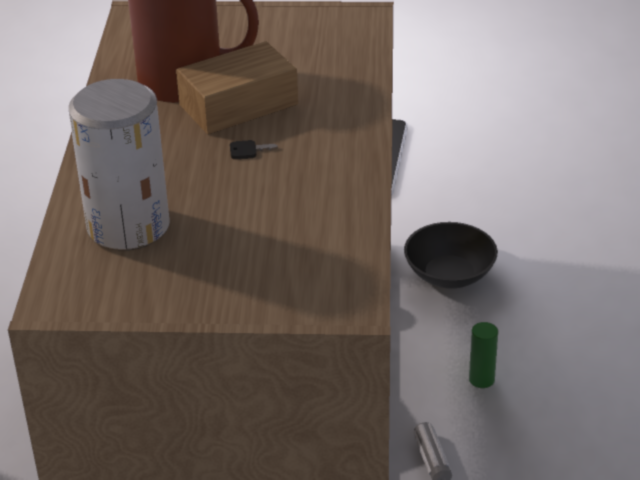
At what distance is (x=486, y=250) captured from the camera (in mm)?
1593

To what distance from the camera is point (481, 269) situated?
5.196 feet

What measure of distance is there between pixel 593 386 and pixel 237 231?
1.553 ft

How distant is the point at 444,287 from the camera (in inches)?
61.26

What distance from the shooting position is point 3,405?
144.9 centimetres

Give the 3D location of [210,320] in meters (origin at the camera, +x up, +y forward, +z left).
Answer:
(-0.060, 1.076, 0.081)

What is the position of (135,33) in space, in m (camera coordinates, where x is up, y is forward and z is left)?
(0.182, 1.286, 0.163)

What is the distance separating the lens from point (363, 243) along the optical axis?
3.754 feet

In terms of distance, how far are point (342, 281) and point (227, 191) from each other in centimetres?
15.1

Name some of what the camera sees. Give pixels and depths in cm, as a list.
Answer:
- key [248, 149]: 124.2 cm
- cylinder [483, 354]: 142.4 cm

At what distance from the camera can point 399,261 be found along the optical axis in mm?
1614

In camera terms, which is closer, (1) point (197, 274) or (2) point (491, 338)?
(1) point (197, 274)

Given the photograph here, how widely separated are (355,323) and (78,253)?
0.233 m

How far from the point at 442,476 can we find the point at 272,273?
331mm

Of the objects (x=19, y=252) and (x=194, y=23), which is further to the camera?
(x=19, y=252)

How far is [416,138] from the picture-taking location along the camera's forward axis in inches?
70.94

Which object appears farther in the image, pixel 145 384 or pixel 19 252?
pixel 19 252

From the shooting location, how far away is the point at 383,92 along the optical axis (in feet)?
4.316
